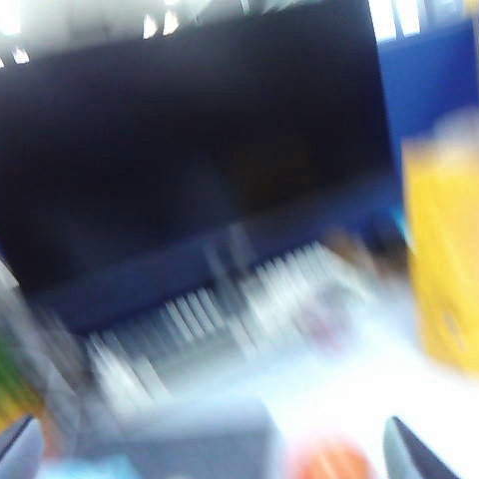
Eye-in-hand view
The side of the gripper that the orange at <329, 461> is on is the right.
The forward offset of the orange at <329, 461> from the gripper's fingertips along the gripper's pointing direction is 17 cm.
